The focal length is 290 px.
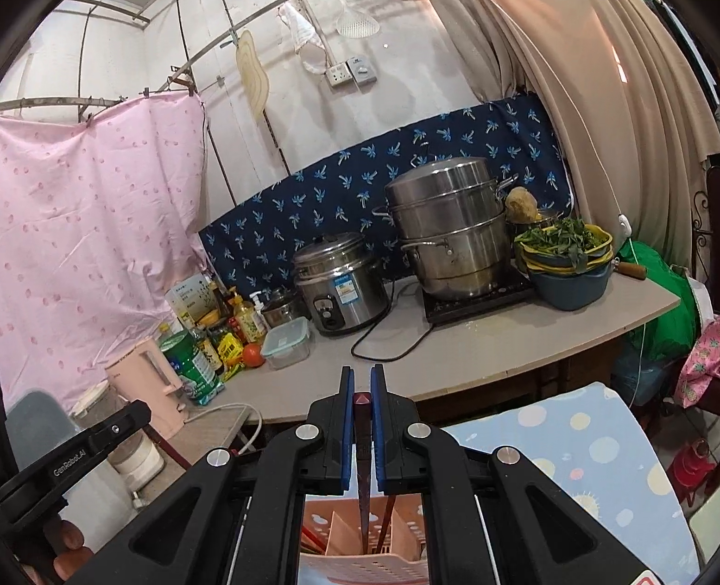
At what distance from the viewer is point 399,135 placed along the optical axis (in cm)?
85.6

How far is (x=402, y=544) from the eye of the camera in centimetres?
19.1

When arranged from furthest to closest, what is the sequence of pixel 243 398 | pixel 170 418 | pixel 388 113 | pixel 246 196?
1. pixel 246 196
2. pixel 388 113
3. pixel 243 398
4. pixel 170 418

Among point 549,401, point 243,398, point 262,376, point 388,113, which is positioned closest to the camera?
point 549,401

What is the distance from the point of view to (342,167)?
3.026ft

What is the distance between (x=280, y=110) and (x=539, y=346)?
1189 millimetres

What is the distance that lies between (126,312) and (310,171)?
78.2cm

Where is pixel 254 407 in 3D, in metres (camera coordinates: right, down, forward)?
(-0.252, 0.270, 0.611)

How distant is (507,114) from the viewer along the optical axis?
74.0cm

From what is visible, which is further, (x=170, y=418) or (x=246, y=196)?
(x=246, y=196)

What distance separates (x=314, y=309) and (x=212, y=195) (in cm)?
80.1

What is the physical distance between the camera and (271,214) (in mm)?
1026

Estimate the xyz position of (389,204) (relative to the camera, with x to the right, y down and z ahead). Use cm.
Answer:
(7.3, -21.9, 69.4)

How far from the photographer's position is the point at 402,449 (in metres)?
0.07

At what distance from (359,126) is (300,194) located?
35.2cm

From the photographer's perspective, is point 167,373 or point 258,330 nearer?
point 167,373

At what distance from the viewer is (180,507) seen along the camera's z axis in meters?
0.04

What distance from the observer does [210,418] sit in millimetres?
591

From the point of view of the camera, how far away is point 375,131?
967 millimetres

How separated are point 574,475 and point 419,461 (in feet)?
1.19

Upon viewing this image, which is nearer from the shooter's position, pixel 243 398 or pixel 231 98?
pixel 243 398

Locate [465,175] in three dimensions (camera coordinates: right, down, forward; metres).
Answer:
(0.223, -0.252, 0.549)

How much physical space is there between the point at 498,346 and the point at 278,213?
0.87 m
